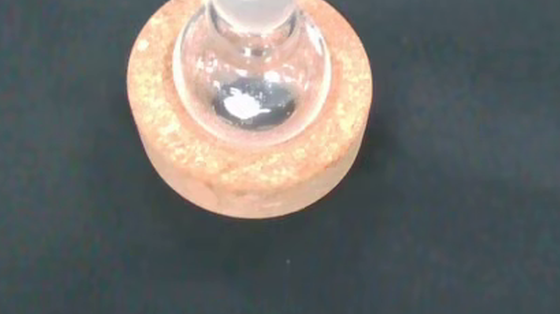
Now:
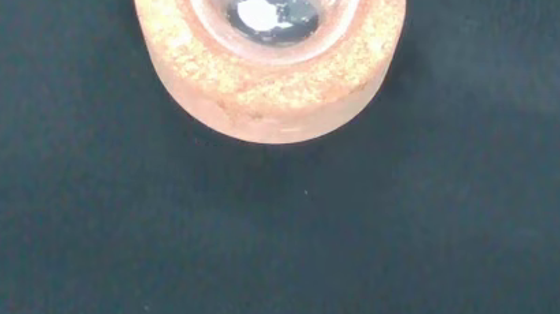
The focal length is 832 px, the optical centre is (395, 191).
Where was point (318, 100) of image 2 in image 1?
[295, 176]
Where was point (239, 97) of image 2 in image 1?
[224, 177]
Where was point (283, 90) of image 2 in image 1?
[263, 169]
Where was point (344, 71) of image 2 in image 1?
[318, 150]
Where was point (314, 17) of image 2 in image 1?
[290, 102]
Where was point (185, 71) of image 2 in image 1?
[174, 156]
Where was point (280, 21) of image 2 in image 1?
[260, 108]
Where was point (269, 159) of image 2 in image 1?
[254, 232]
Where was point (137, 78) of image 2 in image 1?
[132, 165]
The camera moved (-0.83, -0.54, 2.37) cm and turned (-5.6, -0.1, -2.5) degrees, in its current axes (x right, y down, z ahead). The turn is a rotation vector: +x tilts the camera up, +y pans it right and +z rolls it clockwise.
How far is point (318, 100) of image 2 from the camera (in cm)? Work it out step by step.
Match in image 1: (295, 176)
Lens distortion: small
Corrected for the turn = (295, 176) rotated by (5.6, 0.1, 2.5) degrees = (298, 90)
Shift in x = 298 − 318 = -20 px
Pixels from centre = 298 − 395 = -97 px
Depth = (focal length × move right − pixels from centre × move ahead) / shift = (832 × (-0.83) − (-97) × 2.37) / (-20) = (-690.56 − (-229.89)) / (-20) = -460.67 / (-20) = 23.0 cm
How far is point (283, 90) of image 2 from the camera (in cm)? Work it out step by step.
Match in image 1: (263, 169)
Lens distortion: small
Corrected for the turn = (263, 169) rotated by (5.6, 0.1, 2.5) degrees = (266, 81)
Shift in x = 266 − 283 = -17 px
Pixels from centre = 266 − 395 = -129 px
Depth = (focal length × move right − pixels from centre × move ahead) / shift = (832 × (-0.83) − (-129) × 2.37) / (-17) = (-690.56 − (-305.73)) / (-17) = -384.83 / (-17) = 22.6 cm
